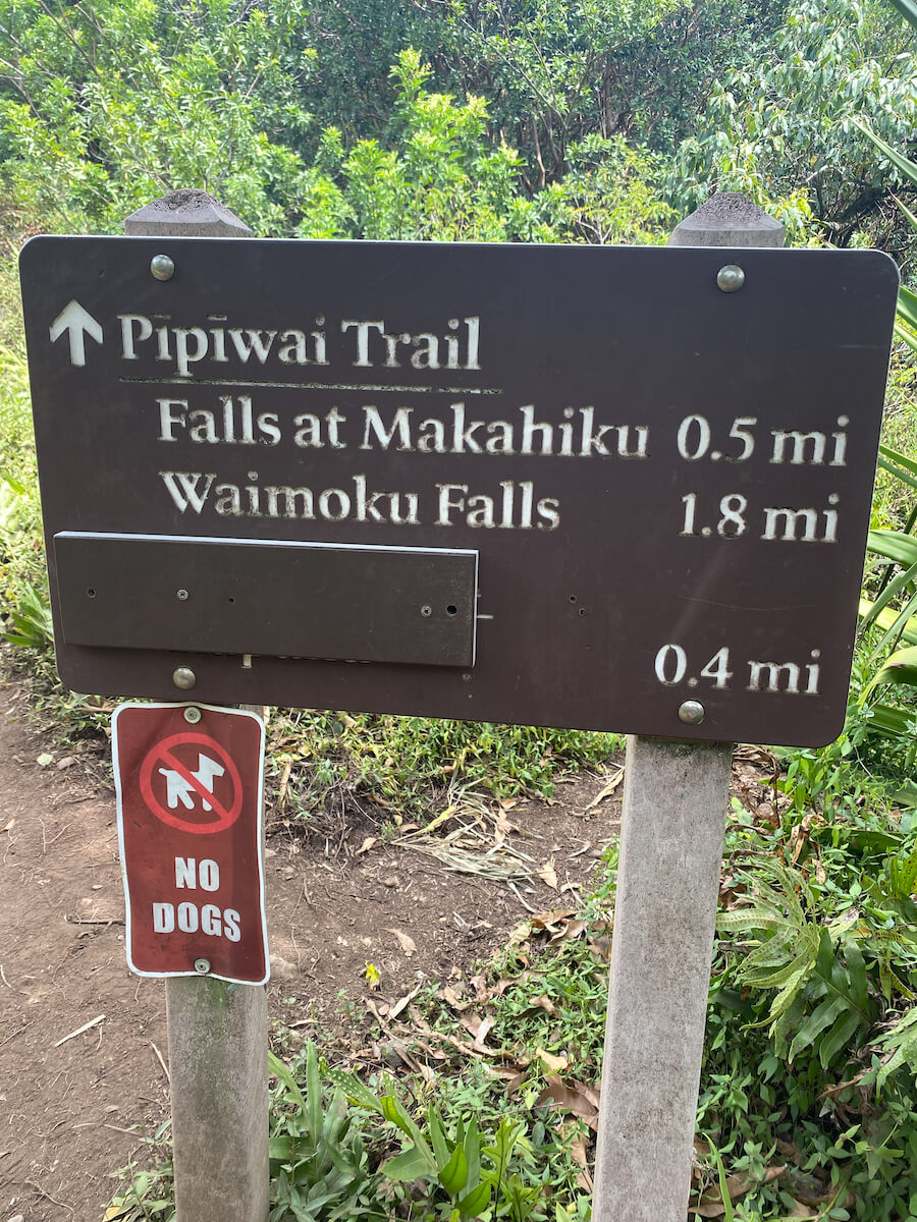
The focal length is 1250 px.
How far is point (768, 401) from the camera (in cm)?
92.7
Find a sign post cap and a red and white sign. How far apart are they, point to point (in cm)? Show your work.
Sign post cap: at (185, 218), depth ≈ 100.9 cm
Red and white sign: at (192, 839), depth ≈ 114.2 cm
Offset across the image ≈ 52.6 cm
Depth offset = 114.2 − 100.9 = 13.3 cm
Total distance = √(offset across the image² + depth offset²) = √(52.6² + 13.3²) = 54.3 cm
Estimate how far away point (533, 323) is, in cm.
94.8
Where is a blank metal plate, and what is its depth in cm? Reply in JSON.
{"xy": [267, 598], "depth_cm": 101.8}
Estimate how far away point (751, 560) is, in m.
0.95
